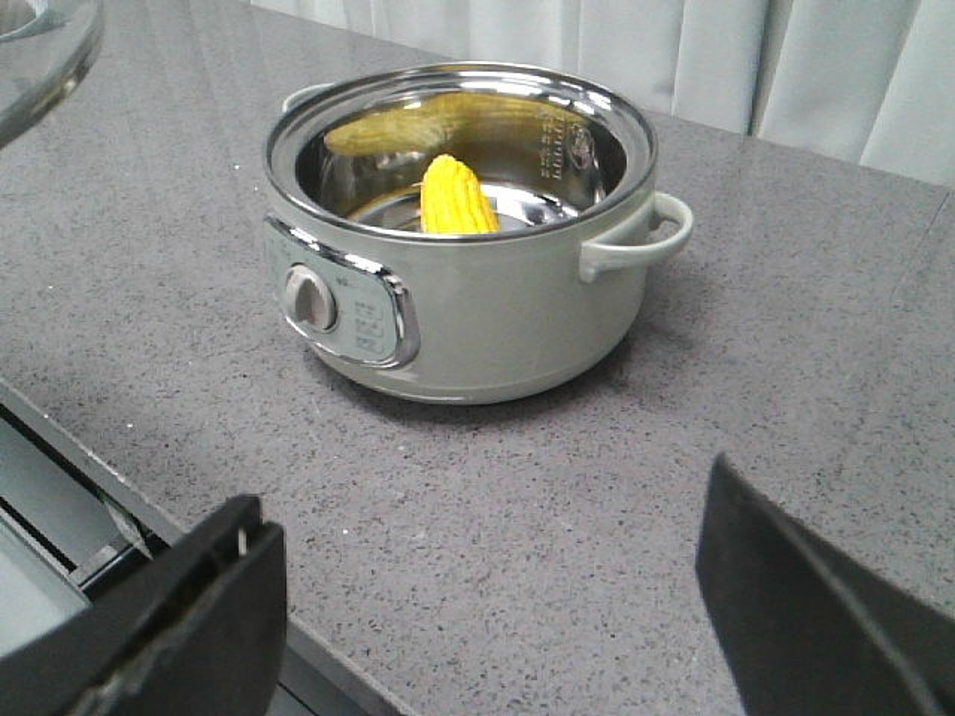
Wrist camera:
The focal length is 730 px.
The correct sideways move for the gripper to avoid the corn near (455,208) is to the right.
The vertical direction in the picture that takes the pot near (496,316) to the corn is up.
